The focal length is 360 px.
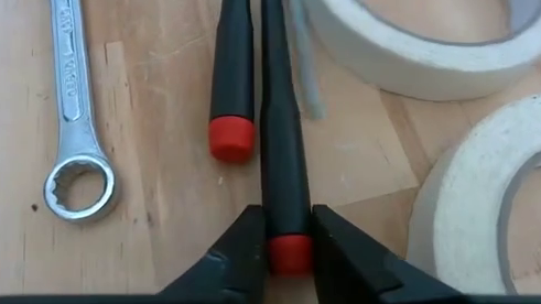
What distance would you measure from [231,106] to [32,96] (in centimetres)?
5.7

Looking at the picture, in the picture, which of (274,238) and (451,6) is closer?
(274,238)

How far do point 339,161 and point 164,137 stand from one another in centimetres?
4.9

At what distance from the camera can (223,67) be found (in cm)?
10.2

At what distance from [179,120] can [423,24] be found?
8.3 centimetres

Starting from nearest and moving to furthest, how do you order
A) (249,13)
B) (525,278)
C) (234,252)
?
(234,252), (525,278), (249,13)

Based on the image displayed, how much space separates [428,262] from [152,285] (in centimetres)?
6.7

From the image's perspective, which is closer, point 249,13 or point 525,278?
point 525,278

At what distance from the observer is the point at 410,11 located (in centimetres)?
11.8

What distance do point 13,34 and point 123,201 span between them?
64mm

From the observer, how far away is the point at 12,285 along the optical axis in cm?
8.3

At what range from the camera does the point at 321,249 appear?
8.7cm

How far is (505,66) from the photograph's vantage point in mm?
102

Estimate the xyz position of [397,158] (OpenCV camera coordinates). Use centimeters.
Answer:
(3.5, 0.2, 10.0)

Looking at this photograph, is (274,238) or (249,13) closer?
(274,238)

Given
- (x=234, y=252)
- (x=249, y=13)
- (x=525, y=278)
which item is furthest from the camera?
(x=249, y=13)

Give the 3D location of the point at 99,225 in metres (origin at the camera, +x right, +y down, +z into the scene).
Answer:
(-0.043, 0.019, 0.089)

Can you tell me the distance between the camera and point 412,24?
0.116 m

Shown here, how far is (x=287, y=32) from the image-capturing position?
0.118 m

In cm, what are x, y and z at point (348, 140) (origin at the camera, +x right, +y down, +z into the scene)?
(2.2, -0.3, 10.3)

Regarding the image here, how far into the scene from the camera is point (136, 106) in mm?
101

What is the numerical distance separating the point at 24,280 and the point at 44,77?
0.056 meters

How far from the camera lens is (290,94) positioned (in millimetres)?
103
